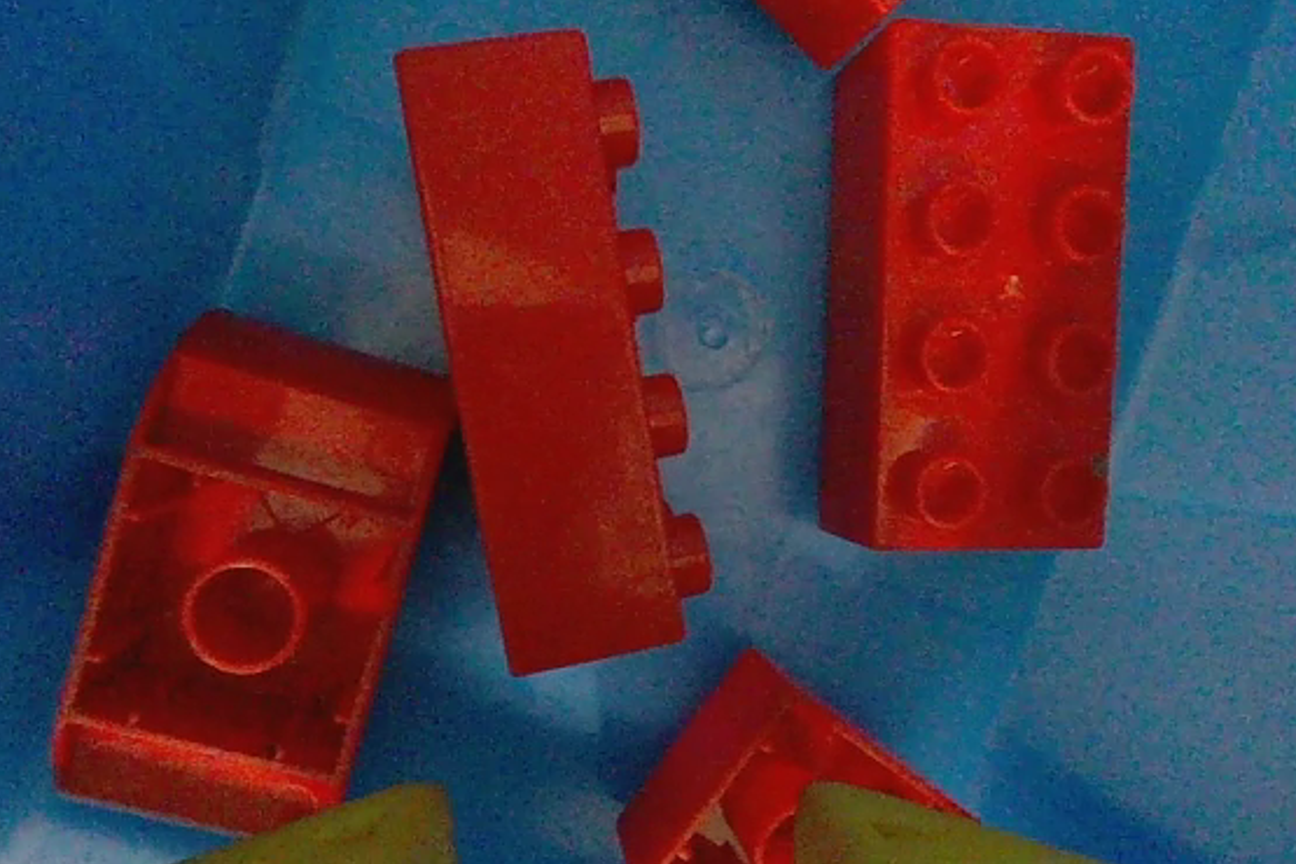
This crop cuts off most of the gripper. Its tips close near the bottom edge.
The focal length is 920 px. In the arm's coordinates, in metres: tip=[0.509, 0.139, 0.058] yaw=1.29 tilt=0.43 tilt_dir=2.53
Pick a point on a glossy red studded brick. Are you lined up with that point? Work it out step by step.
Glossy red studded brick: pixel (521, 141)
Where the gripper would land: (583, 720)
Offset right in the picture ≈ -0.010 m
Offset up in the picture ≈ 0.070 m
Picture right, in the arm's axes = (cos(yaw), sin(yaw)) = (cos(1.29), sin(1.29)) = (0.277, 0.961)
Picture up, in the arm's axes = (-sin(yaw), cos(yaw)) = (-0.961, 0.277)
Move = offset right × picture right + offset up × picture up = -0.010 × (0.277, 0.961) + 0.070 × (-0.961, 0.277) = (-0.070, 0.010) m
Goal = tip + move = (0.509, 0.139) + (-0.070, 0.010) = (0.439, 0.149) m
Length of the move = √((-0.070)² + 0.010²) = 0.071 m
Lined up (within 0.02 m)? 0.071 ≥ 0.02, so no
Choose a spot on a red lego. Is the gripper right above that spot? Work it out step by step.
Red lego: pixel (283, 458)
Where the gripper would land: (583, 720)
Offset right in the picture ≈ -0.036 m
Offset up in the picture ≈ 0.039 m
Picture right, in the arm's axes = (cos(yaw), sin(yaw)) = (cos(1.29), sin(1.29)) = (0.277, 0.961)
Picture up, in the arm's axes = (-sin(yaw), cos(yaw)) = (-0.961, 0.277)
Move = offset right × picture right + offset up × picture up = -0.036 × (0.277, 0.961) + 0.039 × (-0.961, 0.277) = (-0.047, -0.024) m
Goal = tip + move = (0.509, 0.139) + (-0.047, -0.024) = (0.462, 0.115) m
Length of the move = √((-0.047)² + (-0.024)²) = 0.053 m
Lined up (within 0.02 m)? 0.053 ≥ 0.02, so no
